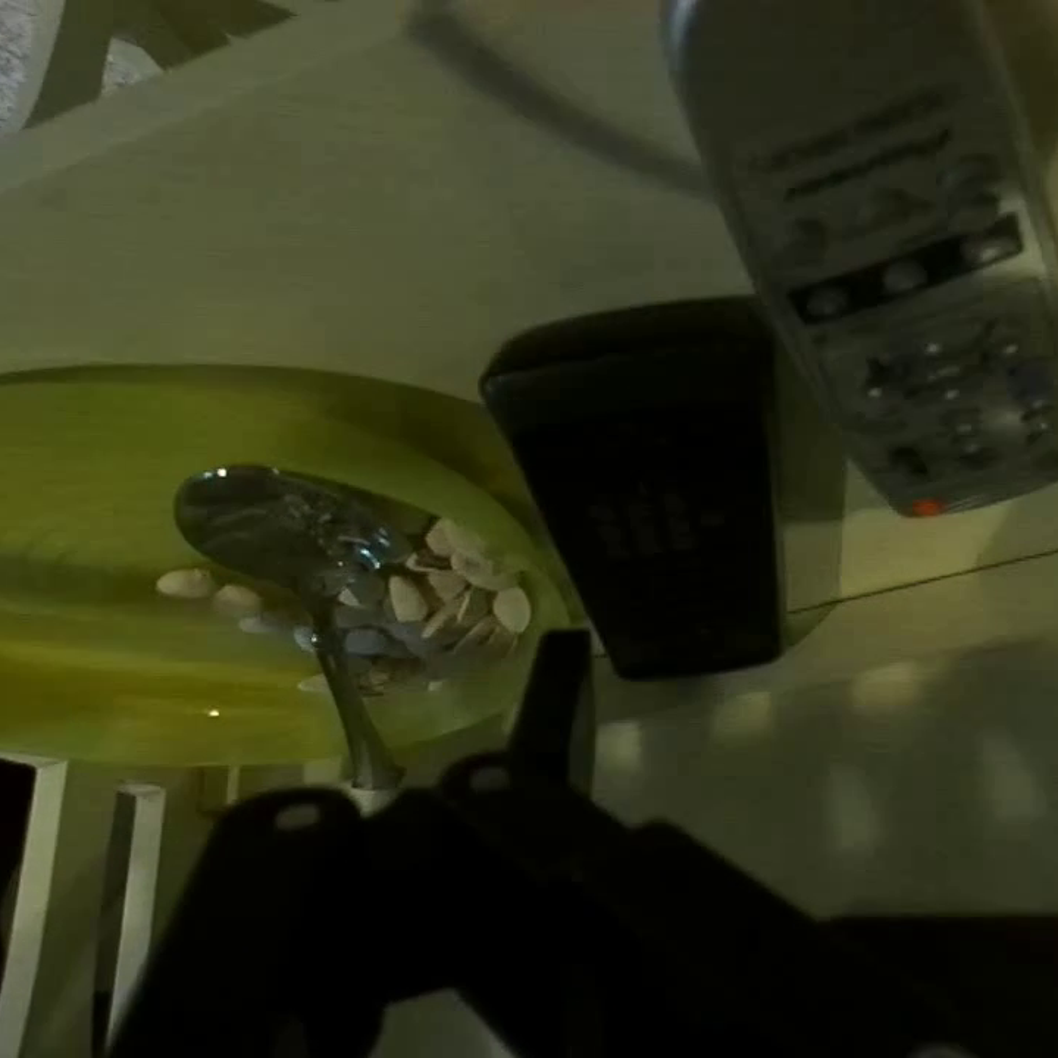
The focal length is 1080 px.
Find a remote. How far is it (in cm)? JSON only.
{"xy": [850, 105], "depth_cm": 12.6}
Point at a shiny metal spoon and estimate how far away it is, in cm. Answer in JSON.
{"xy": [288, 526], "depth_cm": 23.1}
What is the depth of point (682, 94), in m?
0.13
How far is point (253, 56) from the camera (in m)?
0.15
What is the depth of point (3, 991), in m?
0.30
